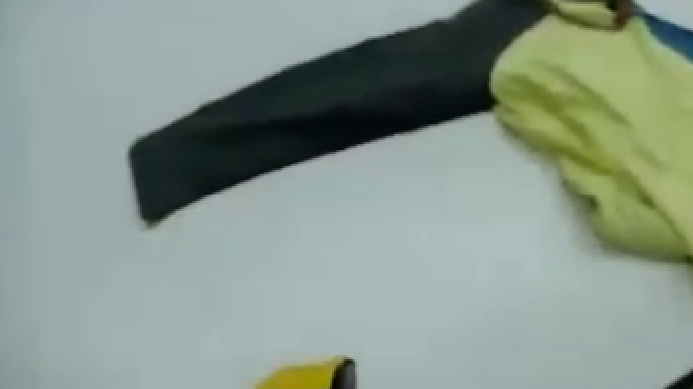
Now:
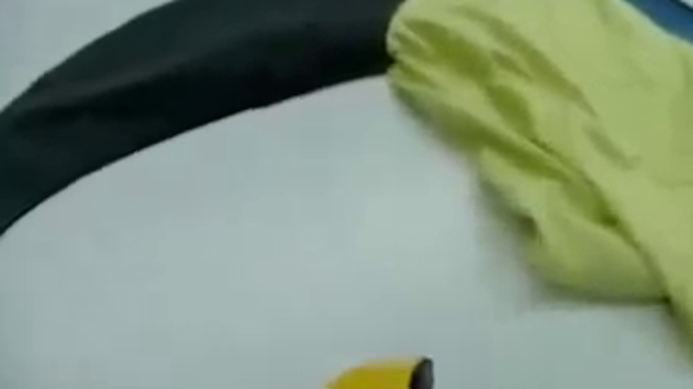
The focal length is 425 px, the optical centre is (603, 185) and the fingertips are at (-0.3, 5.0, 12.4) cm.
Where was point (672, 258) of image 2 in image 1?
out of view
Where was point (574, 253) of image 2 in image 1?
[625, 225]
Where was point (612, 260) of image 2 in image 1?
[652, 231]
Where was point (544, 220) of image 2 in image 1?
[604, 202]
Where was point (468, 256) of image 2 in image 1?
[550, 228]
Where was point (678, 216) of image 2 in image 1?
out of view
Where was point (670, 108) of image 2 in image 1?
out of view
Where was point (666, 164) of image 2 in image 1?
out of view
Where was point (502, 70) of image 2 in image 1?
[570, 105]
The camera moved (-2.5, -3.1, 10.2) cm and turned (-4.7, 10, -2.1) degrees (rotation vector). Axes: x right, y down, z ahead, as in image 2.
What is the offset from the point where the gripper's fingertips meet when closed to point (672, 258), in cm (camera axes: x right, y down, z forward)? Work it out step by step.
Same point in image 1: out of view, so can't triangulate
Estimated depth ~ 21.8 cm
Right of the camera = (x - centre x) * depth / focal length = (672 - 603) * 21.8 / 425 = 3.5 cm
Down from the camera = (y - centre y) * depth / focal length = (258 - 185) * 21.8 / 425 = 3.7 cm
From the fingertips = (right, down, depth) - fingertips = (3.5, 3.7, 21.8) - (-0.3, 5.0, 12.4) = (3.8, -1.3, 9.4) cm
Would the fingertips close on that exact spot? no
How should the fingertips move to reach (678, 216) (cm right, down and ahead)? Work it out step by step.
Same point in image 1: out of view, so can't triangulate
Estimated depth ~ 24.2 cm
Right of the camera = (x - centre x) * depth / focal length = (678 - 603) * 24.2 / 425 = 4.3 cm
Down from the camera = (y - centre y) * depth / focal length = (216 - 185) * 24.2 / 425 = 1.8 cm
From the fingertips = (right, down, depth) - fingertips = (4.3, 1.8, 24.2) - (-0.3, 5.0, 12.4) = (4.6, -3.2, 11.8) cm
Would the fingertips close on that exact spot? no
